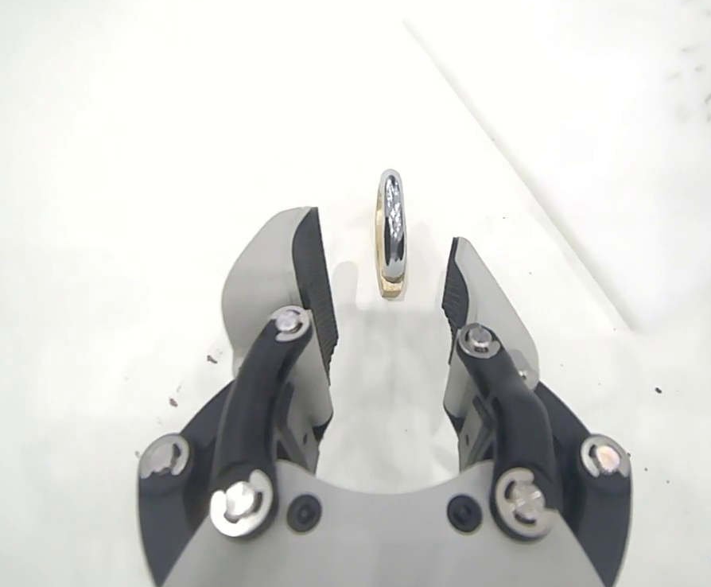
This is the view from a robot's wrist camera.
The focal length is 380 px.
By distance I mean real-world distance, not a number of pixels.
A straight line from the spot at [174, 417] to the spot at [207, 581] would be 0.132 metres long.
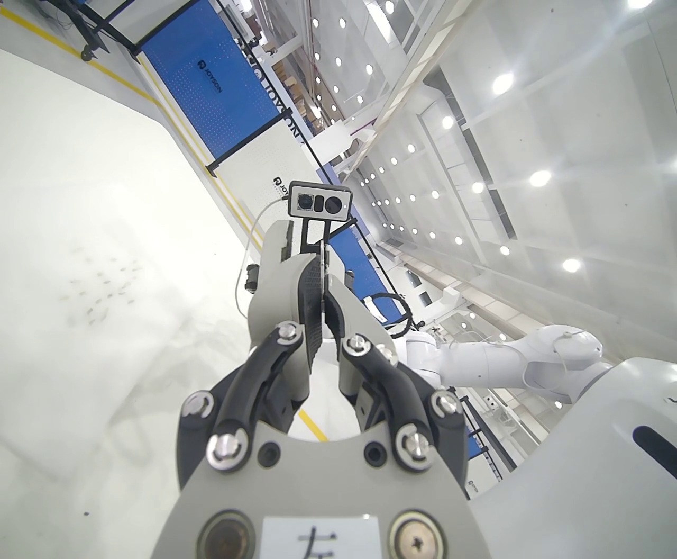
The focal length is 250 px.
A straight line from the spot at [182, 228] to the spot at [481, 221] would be 6.289 metres long.
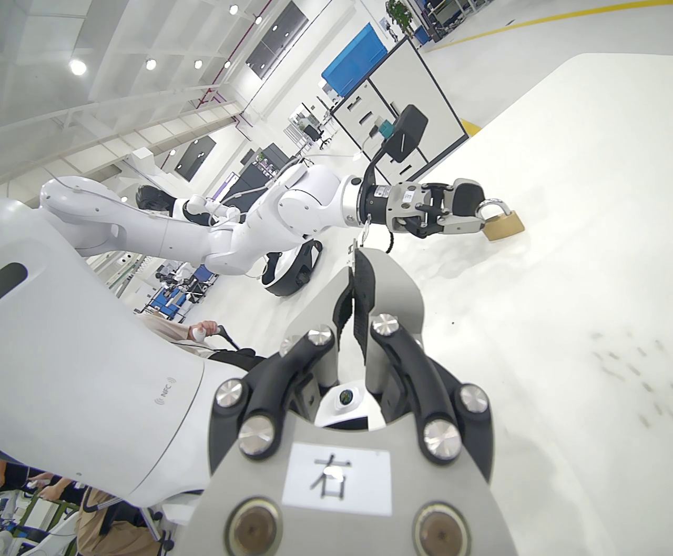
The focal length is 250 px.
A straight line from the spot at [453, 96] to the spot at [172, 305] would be 5.435 metres long.
